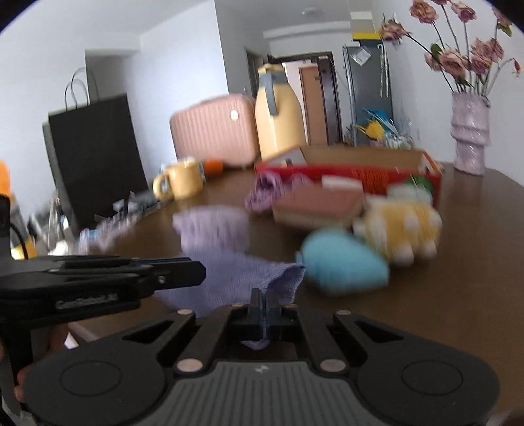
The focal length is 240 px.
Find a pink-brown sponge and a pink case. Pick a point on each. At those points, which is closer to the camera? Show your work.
Pink-brown sponge: pixel (318, 206), depth ≈ 27.6 cm
Pink case: pixel (213, 131), depth ≈ 72.0 cm
Depths: 27.6 < 72.0
Answer: pink-brown sponge
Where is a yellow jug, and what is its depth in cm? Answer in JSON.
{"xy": [278, 115], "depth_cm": 59.8}
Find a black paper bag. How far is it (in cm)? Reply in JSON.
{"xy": [95, 154], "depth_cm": 49.7}
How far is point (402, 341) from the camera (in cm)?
6.1
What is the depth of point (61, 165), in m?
0.41
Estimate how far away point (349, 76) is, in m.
2.44
